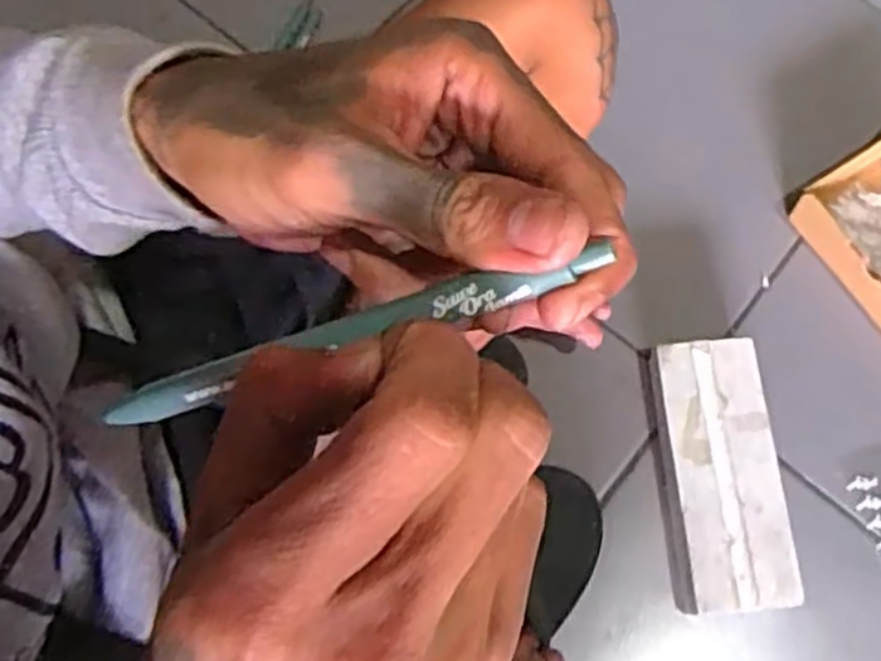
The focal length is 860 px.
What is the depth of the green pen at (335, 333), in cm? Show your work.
Edge pixels: (101, 416), (615, 249)
True size across the line of sight ≈ 13.4 cm
Apparent size = √((615 - 101)² + (416 - 249)²) = 540 px
Distance from the camera = focal length × true size / apparent size = 860 × 13.4 / 540 = 21.3 cm
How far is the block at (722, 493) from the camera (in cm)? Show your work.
Edge pixels: (702, 340), (741, 614)
True size across the line of sight ≈ 19.8 cm
Apparent size = √((741 - 702)² + (614 - 340)²) = 277 px
Distance from the camera = focal length × true size / apparent size = 860 × 19.8 / 277 = 61.5 cm
